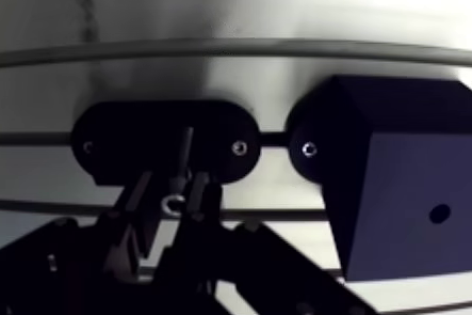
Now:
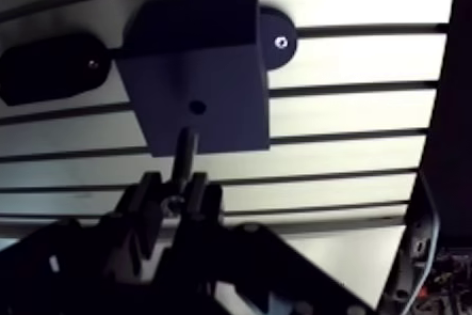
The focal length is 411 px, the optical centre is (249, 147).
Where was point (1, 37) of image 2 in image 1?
[96, 82]
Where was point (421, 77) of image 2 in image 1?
out of view
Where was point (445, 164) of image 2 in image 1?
hidden
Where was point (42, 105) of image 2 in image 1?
hidden
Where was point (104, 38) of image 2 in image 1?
[259, 116]
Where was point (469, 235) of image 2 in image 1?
out of view
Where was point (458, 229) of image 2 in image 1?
out of view
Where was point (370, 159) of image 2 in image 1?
out of view
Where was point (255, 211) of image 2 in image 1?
out of view
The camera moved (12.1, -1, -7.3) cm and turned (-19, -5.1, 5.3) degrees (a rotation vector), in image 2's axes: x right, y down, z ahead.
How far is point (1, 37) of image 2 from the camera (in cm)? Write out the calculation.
In image 1: (96, 82)
Lens distortion: too large to triangulate
Depth ≈ 26.6 cm
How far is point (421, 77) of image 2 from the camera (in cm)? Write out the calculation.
In image 1: out of view, so can't triangulate
Depth ≈ 28.6 cm
